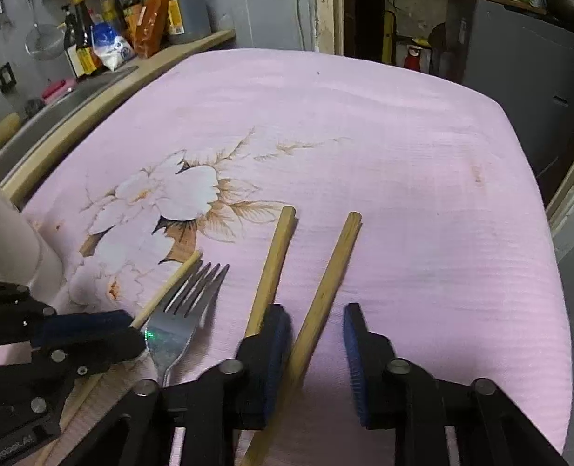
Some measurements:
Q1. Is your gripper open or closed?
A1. My gripper is open.

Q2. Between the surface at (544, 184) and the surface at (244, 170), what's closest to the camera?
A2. The surface at (244, 170), by the look of it.

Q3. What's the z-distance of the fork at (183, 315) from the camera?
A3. 4.9 inches or so.

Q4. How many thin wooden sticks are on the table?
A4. Three sticks

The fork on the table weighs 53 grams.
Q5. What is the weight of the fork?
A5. 53 grams

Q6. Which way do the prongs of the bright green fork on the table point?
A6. The fork is silver, not green; its prongs point away from me.

